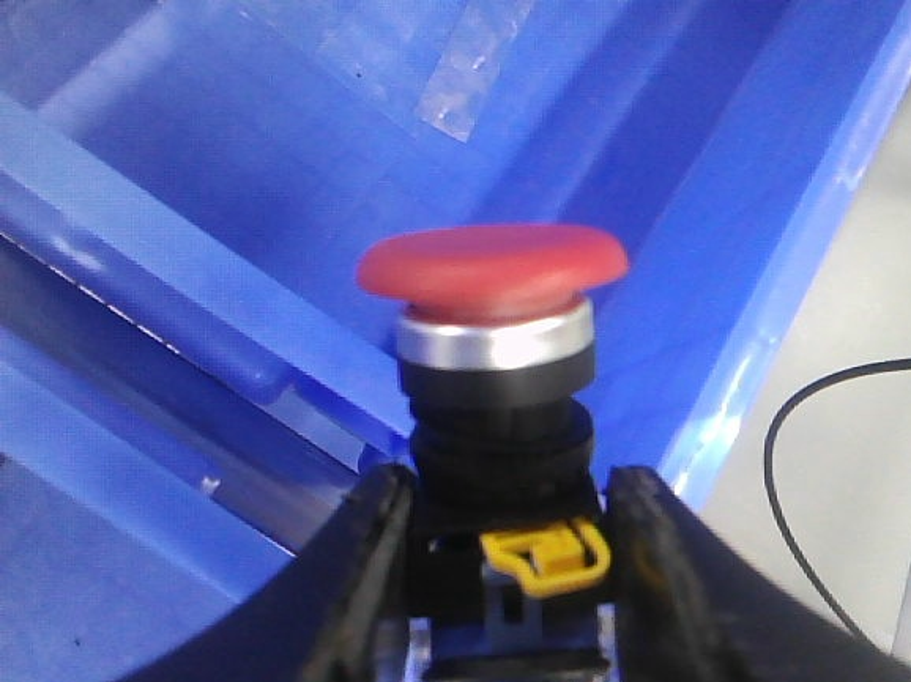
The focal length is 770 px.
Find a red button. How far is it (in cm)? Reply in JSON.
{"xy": [470, 274], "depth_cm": 10.6}
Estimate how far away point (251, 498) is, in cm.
21.6
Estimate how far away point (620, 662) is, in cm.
11.4
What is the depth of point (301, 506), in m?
0.26
